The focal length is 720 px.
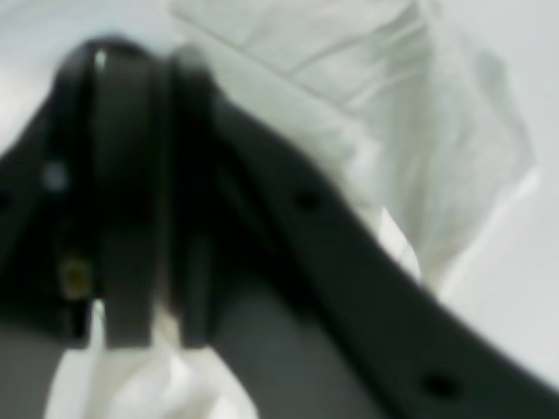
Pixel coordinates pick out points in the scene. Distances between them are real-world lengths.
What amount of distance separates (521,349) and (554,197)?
0.274 feet

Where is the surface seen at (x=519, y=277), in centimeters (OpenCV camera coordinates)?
(12.0, 3.3, 40.1)

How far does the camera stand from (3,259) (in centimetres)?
7.2

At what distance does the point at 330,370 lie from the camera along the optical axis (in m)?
0.069

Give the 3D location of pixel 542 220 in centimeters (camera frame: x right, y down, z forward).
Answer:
(13.5, 0.4, 41.1)

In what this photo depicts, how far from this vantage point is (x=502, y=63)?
1.356 feet

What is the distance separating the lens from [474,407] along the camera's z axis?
0.201 feet

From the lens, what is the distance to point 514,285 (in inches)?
15.71

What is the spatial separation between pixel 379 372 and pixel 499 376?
10 mm

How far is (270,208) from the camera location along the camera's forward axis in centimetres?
8.3

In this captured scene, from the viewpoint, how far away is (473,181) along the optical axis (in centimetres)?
39.8

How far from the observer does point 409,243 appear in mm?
380

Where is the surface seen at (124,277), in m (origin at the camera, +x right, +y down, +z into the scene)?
(-0.021, 0.009, 0.095)

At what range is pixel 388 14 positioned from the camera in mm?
391
